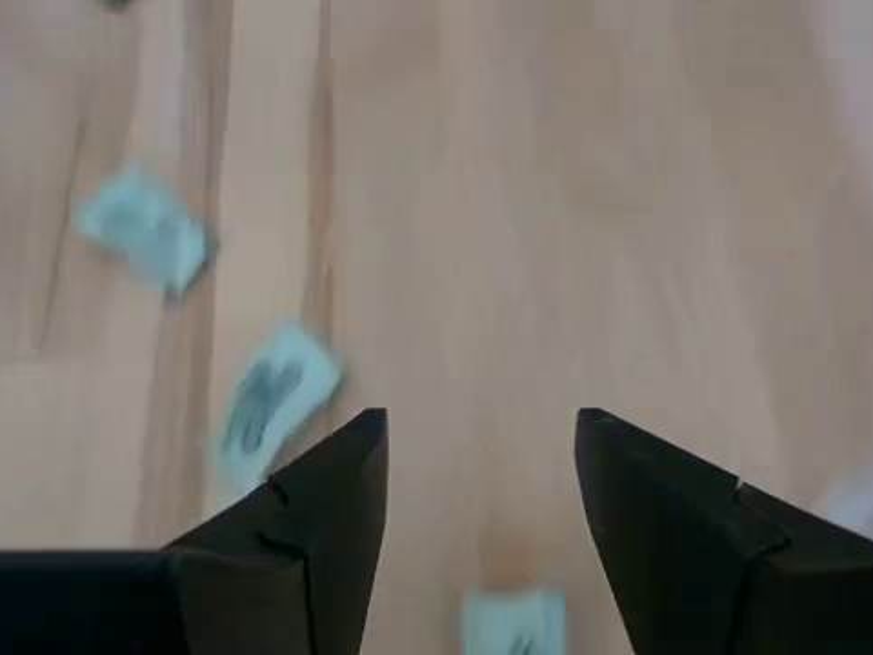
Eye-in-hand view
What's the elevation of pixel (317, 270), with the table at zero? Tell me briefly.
It's 0mm up.

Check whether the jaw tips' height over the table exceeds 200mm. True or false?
False

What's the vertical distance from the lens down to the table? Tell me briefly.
The camera is at 195mm.

